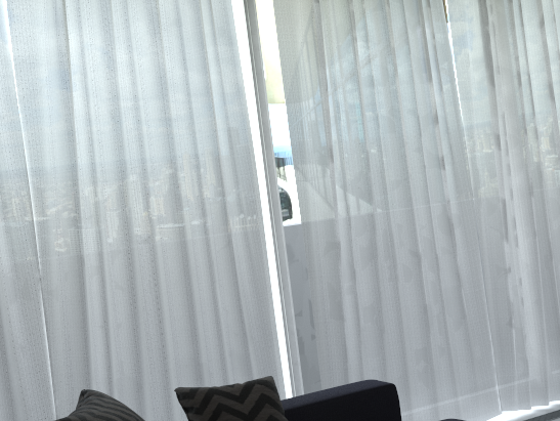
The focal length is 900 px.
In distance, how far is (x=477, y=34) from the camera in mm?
5044

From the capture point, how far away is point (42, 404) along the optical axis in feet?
12.4

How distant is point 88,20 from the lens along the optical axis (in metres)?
4.00

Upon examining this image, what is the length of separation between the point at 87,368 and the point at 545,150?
2961mm

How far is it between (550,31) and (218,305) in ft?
8.75

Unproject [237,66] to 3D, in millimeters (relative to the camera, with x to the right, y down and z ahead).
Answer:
(-207, -693, 4319)

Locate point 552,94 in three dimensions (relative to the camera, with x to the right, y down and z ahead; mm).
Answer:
(1568, -669, 5262)

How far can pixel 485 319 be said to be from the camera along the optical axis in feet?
16.3

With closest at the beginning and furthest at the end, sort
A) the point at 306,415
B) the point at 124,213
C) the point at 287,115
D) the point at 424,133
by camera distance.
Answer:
the point at 306,415, the point at 124,213, the point at 287,115, the point at 424,133

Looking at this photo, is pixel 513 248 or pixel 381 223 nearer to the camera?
pixel 381 223

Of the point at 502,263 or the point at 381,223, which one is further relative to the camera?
the point at 502,263

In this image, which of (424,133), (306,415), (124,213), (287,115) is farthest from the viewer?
(424,133)

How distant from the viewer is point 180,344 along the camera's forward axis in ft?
13.5

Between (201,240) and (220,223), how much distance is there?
12cm

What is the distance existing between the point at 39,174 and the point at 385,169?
1826 millimetres

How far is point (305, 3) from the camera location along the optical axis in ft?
14.7

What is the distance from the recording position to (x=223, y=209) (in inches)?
166

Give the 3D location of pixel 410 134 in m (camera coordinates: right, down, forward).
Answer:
(0.69, -0.40, 4.81)

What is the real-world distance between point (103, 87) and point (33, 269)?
861 millimetres

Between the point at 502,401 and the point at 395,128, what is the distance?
161 cm

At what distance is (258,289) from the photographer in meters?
4.32

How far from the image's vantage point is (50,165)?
3.88 m
